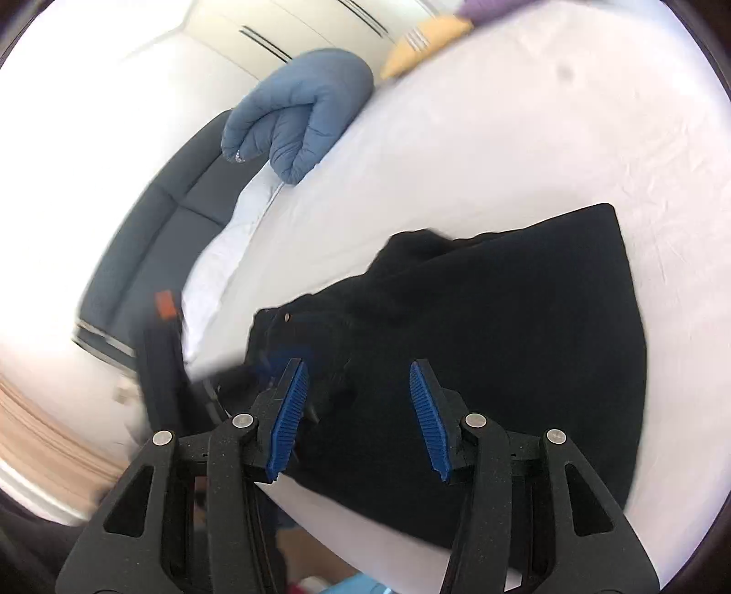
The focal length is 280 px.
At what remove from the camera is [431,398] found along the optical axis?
89mm

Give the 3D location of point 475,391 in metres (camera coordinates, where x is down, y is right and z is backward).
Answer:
(0.057, 0.069, -0.159)

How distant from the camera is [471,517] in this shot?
0.043m

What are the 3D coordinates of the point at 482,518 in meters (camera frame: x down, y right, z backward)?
(0.045, 0.024, -0.042)

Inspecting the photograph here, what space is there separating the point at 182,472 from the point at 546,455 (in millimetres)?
102

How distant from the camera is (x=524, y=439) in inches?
2.71

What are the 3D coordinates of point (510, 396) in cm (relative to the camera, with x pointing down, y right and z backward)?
(5.6, 8.4, -14.2)

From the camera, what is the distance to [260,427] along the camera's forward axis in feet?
0.244

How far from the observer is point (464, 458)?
0.214 ft

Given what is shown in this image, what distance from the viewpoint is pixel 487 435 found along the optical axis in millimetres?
68

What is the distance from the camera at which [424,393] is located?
0.306ft

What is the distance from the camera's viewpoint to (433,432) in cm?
7.9

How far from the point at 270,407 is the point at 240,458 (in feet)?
0.085

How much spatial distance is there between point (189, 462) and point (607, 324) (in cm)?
19.8

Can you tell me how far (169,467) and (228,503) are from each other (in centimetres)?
2.3

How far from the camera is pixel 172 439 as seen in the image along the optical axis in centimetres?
6.2
